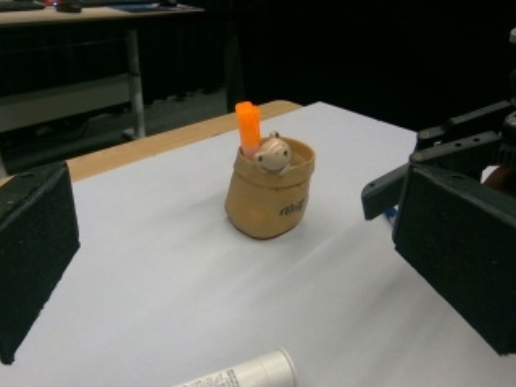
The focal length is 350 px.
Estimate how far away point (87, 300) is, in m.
0.281
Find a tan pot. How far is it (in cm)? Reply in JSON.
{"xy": [265, 205], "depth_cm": 32.7}
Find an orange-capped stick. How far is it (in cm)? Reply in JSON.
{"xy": [245, 108], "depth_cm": 31.0}
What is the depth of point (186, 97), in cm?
270.5
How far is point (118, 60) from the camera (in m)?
2.175
